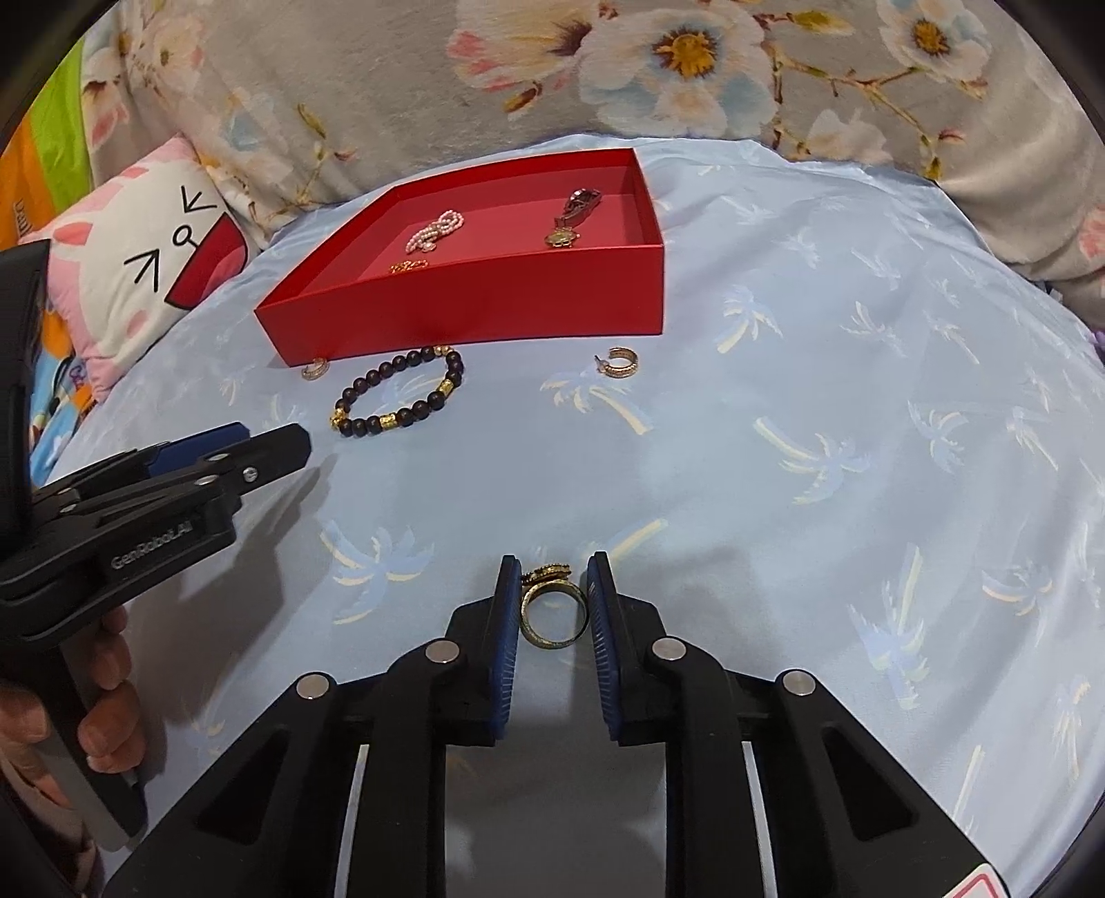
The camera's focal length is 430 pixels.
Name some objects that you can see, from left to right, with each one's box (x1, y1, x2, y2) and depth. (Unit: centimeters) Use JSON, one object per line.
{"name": "red box", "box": [256, 149, 664, 365], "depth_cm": 18.5}
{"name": "black beaded bracelet", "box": [331, 345, 464, 437], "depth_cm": 18.6}
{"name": "pearl bracelet", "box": [405, 210, 464, 255], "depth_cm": 32.9}

